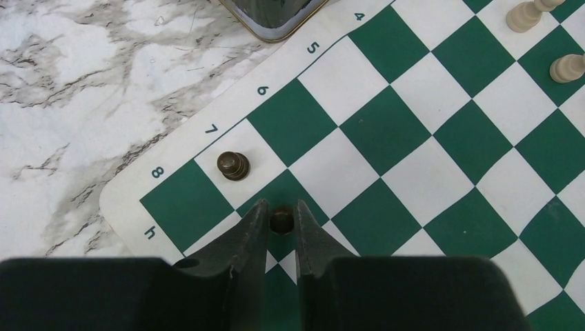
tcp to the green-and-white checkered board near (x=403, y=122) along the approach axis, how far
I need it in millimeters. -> About 48 mm, forward only.
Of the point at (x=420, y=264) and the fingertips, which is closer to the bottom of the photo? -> The point at (x=420, y=264) is closer to the bottom edge than the fingertips.
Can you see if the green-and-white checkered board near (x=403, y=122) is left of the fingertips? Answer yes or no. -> No
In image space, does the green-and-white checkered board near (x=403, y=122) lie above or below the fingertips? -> In the photo, the green-and-white checkered board near (x=403, y=122) is above the fingertips.
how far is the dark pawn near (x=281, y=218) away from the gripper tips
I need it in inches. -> Around 0.4 in to the dark pawn near (x=281, y=218).
